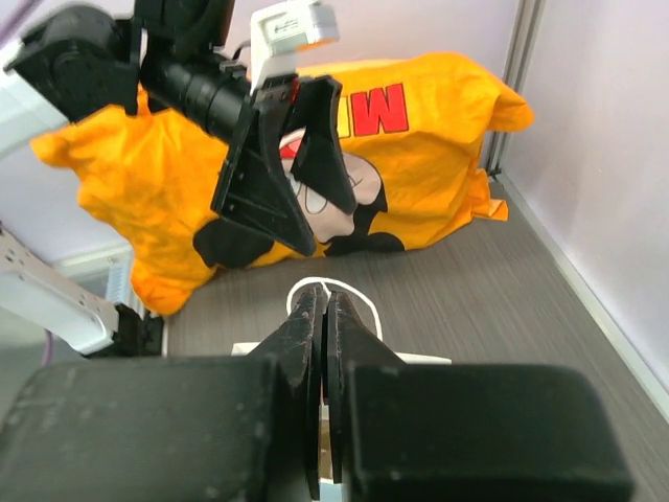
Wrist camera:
please estimate depth for pixel (652, 153)
[m]
0.528 meters.
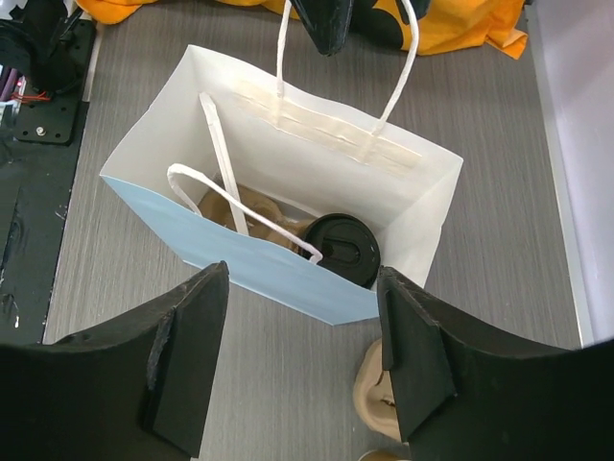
please estimate depth for pixel (138, 210)
[m]
0.282 meters.
